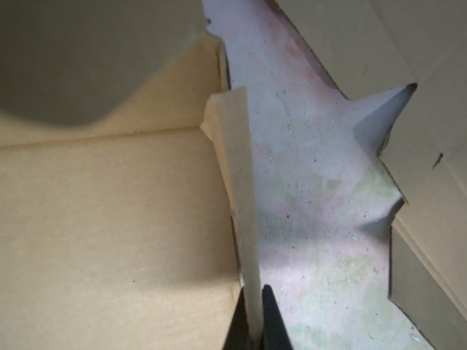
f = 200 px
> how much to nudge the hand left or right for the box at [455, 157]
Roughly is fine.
About 14 cm to the right.
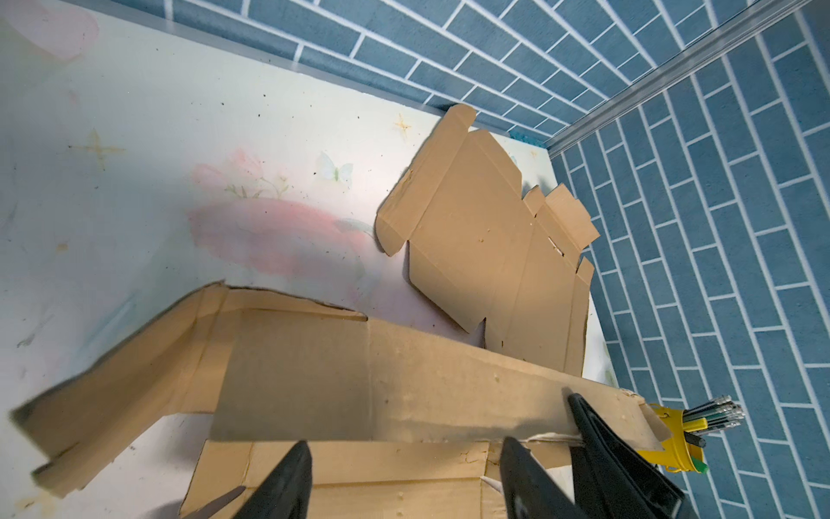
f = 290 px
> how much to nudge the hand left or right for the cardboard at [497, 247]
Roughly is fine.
About 16 cm to the right.
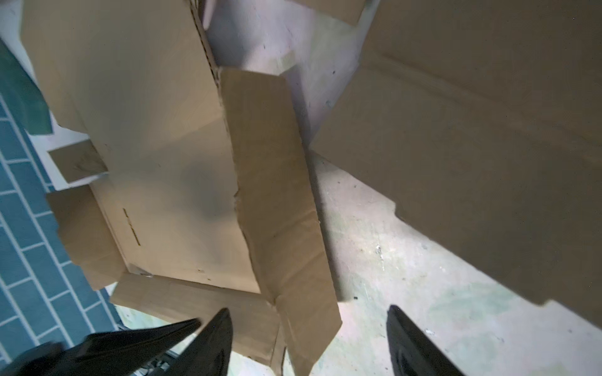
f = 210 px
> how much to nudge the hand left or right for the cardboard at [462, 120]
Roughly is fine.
About 7 cm to the right.
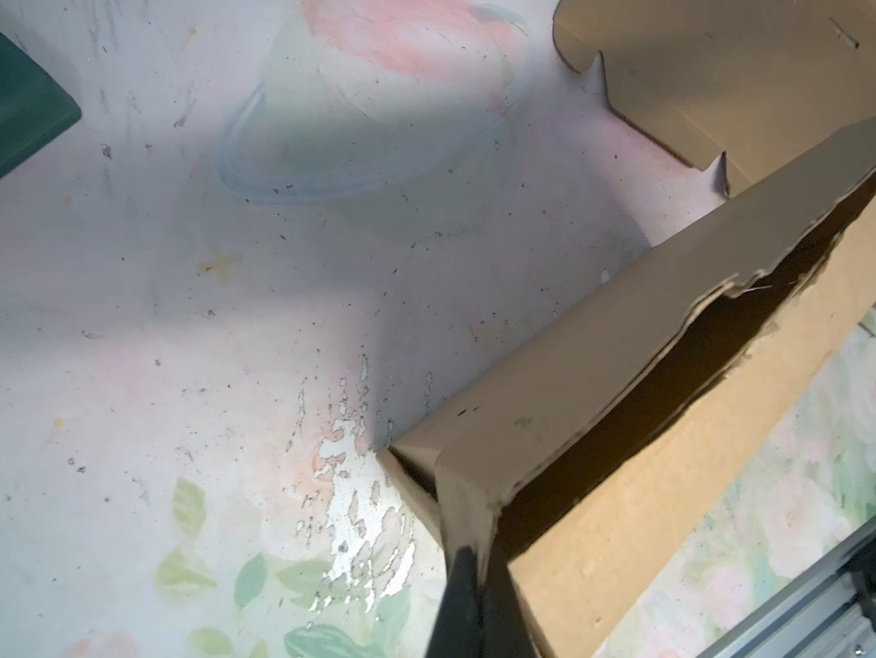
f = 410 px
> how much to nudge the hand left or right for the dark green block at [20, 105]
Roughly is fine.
About 23 cm to the left.
